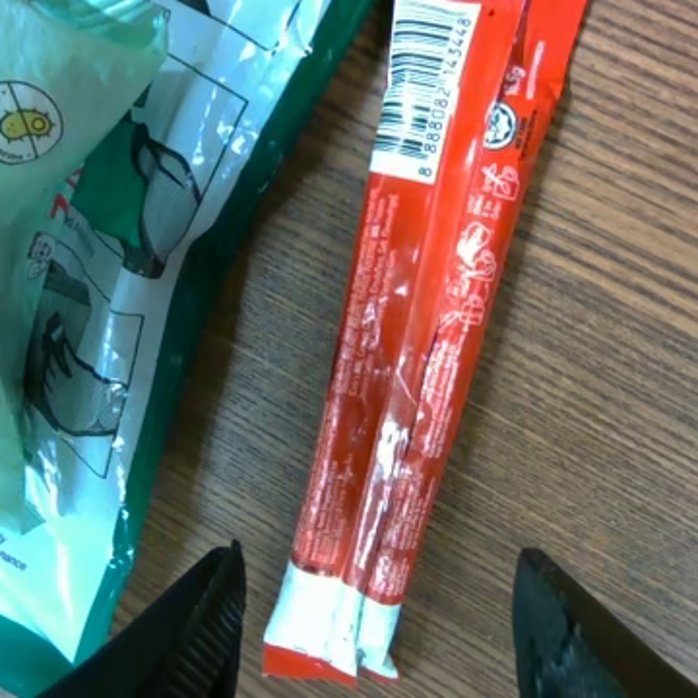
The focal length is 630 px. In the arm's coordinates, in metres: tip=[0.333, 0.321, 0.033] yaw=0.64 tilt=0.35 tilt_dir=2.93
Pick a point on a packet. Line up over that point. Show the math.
Packet: pixel (472, 95)
Spot straight below the gripper: (413, 500)
Offset right in the image ≈ 0.010 m
Offset up in the image ≈ 0.075 m
Image right, in the arm's axes = (cos(yaw), sin(yaw)) = (cos(0.64), sin(0.64)) = (0.802, 0.597)
Image up, in the arm's axes = (-sin(yaw), cos(yaw)) = (-0.597, 0.802)
Move = offset right × image right + offset up × image up = 0.010 × (0.802, 0.597) + 0.075 × (-0.597, 0.802) = (-0.037, 0.066) m
Target = tip + move = (0.333, 0.321) + (-0.037, 0.066) = (0.296, 0.387) m
Distance to move = √((-0.037)² + 0.066²) = 0.076 m
Lined up before moving (within 0.02 m)? 0.076 ≥ 0.02, so no
